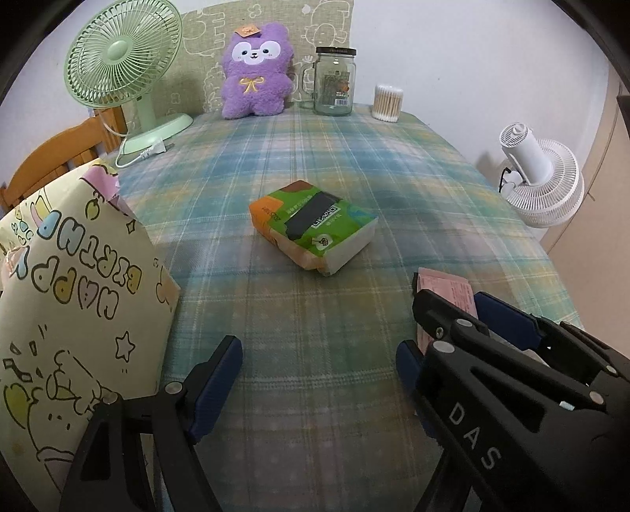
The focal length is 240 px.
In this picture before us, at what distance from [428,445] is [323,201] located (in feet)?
0.521

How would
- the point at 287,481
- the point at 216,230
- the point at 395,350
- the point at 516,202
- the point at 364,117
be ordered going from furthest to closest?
the point at 516,202
the point at 364,117
the point at 216,230
the point at 395,350
the point at 287,481

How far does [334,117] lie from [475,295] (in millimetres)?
387

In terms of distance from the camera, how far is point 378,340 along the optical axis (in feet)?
0.411

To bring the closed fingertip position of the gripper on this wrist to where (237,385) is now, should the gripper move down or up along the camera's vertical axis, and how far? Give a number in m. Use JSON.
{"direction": "down", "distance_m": 0.020}

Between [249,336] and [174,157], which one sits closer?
[249,336]

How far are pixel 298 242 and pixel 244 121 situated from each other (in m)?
0.350

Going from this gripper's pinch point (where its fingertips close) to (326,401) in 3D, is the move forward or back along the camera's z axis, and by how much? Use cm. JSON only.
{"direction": "back", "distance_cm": 2.6}

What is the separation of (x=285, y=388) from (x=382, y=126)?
0.419m

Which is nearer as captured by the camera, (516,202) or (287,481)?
(287,481)

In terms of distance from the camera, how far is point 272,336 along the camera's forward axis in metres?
0.125

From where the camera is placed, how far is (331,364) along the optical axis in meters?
0.117

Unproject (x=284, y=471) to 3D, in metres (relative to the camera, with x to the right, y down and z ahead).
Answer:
(-0.015, 0.088, 0.082)

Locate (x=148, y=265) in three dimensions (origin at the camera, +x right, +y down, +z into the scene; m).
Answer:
(-0.082, -0.005, 0.097)

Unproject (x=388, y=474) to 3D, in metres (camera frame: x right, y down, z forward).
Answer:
(0.033, 0.093, 0.081)

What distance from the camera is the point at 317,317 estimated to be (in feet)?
0.435

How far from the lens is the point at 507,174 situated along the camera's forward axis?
43.5cm

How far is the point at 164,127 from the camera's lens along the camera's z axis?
0.326 meters

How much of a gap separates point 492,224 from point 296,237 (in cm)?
20.3

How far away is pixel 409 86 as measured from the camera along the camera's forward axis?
409 mm

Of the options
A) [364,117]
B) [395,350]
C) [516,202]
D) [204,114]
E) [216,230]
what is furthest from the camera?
[516,202]

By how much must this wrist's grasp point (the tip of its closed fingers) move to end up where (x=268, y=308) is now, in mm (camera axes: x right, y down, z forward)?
(-28, -16, 5)

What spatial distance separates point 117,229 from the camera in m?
0.073

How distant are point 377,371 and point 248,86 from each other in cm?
46.3

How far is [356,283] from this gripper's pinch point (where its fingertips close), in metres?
0.042

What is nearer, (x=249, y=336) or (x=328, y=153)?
(x=249, y=336)

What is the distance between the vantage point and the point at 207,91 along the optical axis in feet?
1.264
